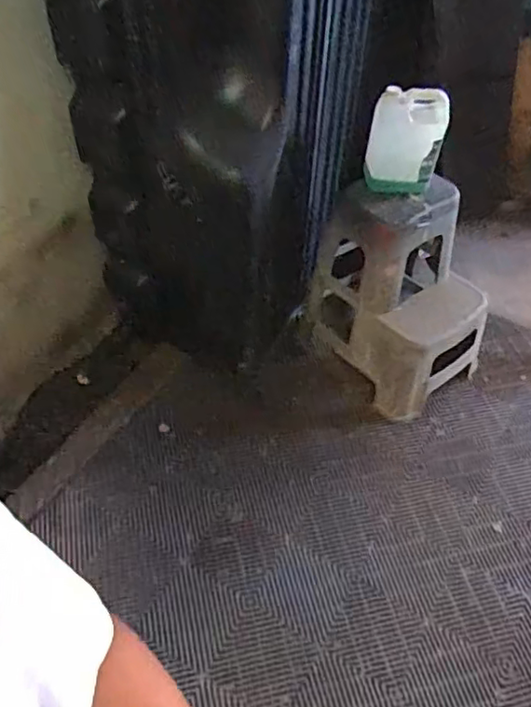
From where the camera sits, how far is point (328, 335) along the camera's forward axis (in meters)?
2.010

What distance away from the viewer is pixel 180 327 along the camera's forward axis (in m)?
2.191

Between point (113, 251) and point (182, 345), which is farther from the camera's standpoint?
point (182, 345)

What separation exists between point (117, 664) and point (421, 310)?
5.490 ft

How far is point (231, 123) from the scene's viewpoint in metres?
1.446

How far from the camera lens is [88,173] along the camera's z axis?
5.787 feet

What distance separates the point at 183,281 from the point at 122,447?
57.9 centimetres

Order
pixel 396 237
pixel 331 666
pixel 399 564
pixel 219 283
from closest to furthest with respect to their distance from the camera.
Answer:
1. pixel 331 666
2. pixel 399 564
3. pixel 396 237
4. pixel 219 283

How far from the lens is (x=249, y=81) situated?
50.40 inches

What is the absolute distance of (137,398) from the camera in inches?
77.37

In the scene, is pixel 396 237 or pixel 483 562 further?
pixel 396 237

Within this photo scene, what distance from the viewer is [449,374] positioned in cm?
197.9

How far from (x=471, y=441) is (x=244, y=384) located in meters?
0.729

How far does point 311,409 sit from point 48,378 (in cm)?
81.2

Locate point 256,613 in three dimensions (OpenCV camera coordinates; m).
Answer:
(-0.022, 0.655, 1.576)

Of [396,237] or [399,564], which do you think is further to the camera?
[396,237]

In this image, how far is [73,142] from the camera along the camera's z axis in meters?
1.668

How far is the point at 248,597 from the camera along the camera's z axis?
62.94 inches

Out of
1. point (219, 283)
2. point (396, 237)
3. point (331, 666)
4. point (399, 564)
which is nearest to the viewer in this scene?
point (331, 666)

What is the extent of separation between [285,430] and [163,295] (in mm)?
628

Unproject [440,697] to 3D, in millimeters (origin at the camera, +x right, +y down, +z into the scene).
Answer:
(406, 799, 1455)

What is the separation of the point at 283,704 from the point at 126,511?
655 millimetres

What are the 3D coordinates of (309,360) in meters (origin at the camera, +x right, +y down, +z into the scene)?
(0.143, 0.021, 2.016)
